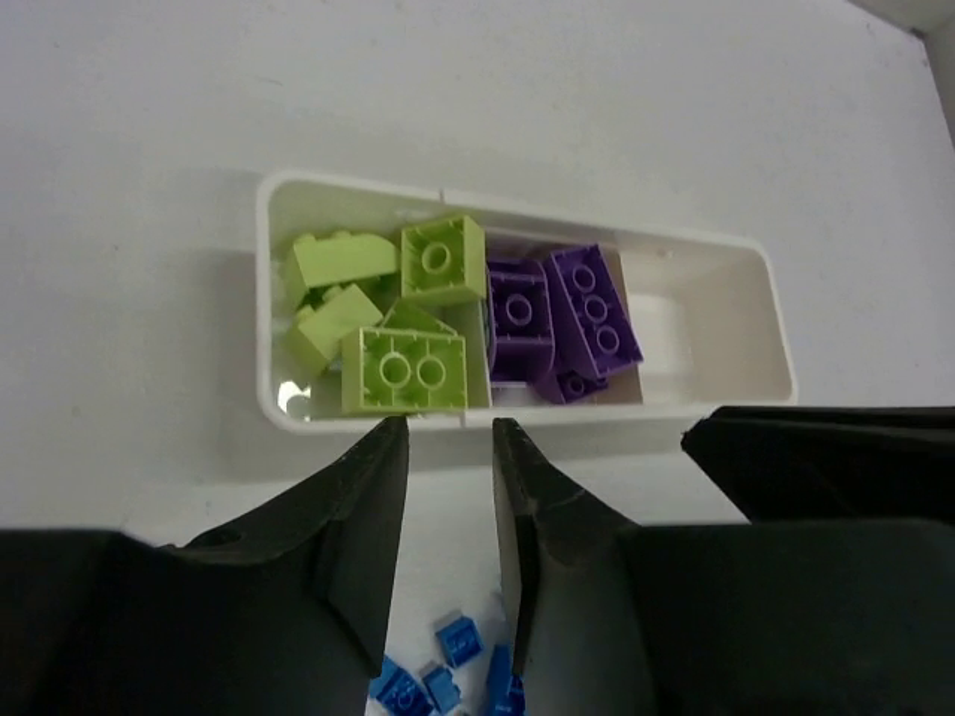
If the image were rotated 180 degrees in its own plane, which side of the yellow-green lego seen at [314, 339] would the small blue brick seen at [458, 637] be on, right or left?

Left.

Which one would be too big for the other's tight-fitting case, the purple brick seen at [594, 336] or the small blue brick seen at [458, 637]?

The purple brick.

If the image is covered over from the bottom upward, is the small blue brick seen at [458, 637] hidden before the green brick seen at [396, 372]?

Yes.

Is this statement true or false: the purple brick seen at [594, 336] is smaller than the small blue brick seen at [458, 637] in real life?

False.

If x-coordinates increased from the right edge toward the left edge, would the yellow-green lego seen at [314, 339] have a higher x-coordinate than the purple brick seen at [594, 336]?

Yes.

